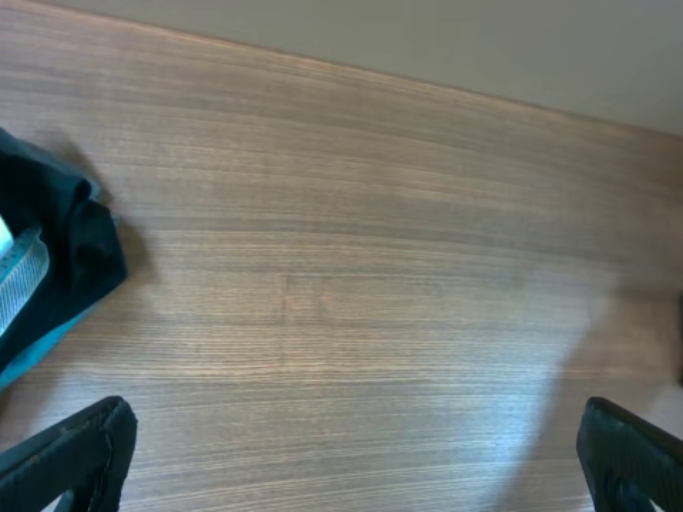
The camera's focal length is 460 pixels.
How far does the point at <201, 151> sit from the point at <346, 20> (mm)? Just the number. 215
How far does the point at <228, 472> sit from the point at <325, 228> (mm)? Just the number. 244
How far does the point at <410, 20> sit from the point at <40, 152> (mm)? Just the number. 386
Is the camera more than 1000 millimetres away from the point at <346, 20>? no
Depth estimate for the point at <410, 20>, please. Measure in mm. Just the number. 507
